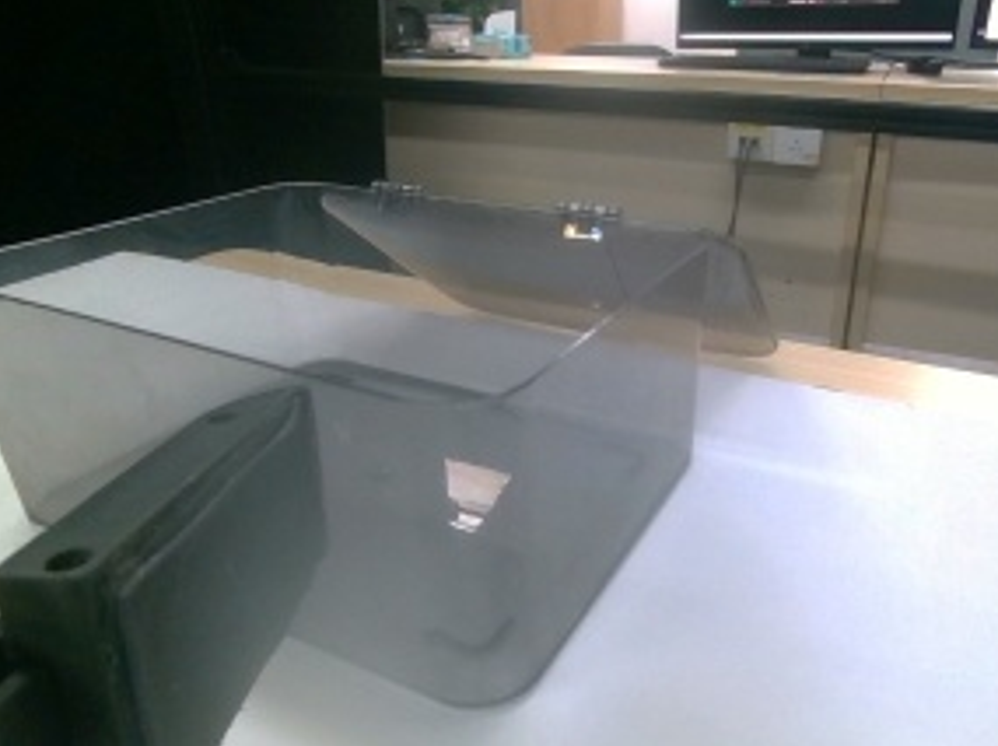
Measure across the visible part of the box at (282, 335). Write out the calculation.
Real span ≈ 25.1 cm
Edges: (63, 237), (660, 505)
Apparent span = √((660 − 63)² + (505 − 237)²) = 654 px
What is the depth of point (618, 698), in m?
0.217
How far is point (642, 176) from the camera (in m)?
1.524
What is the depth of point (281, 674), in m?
0.224
